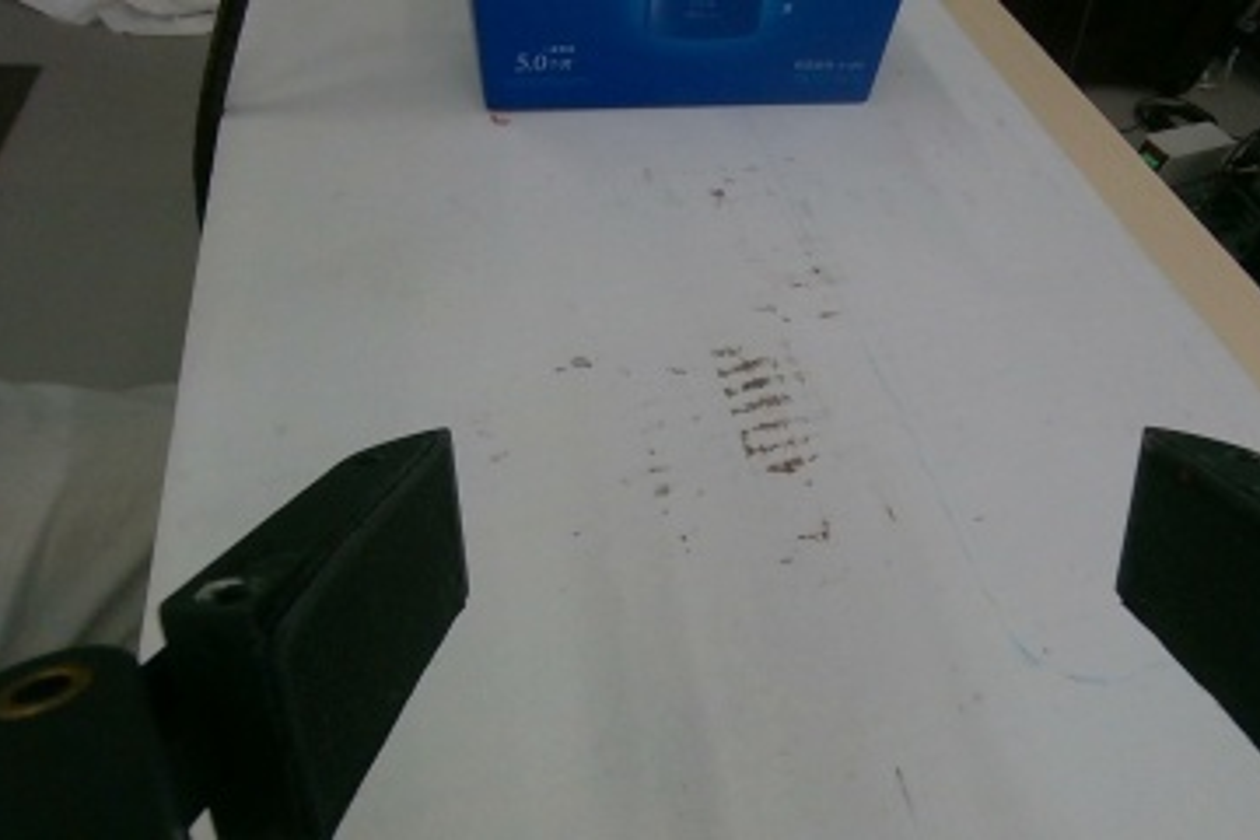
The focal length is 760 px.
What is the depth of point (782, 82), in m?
0.47
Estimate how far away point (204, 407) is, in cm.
30.8
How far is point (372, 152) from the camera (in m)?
0.41
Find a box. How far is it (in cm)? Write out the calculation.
Location: (684, 47)
Endpoints: (481, 56), (880, 56)
Span in pixels = 880 - 481 = 399 px
Physical span ≈ 24.1 cm
Distance from the camera = focal length · physical span / span in pixels = 760 · 24.1 / 399 = 45.9 cm
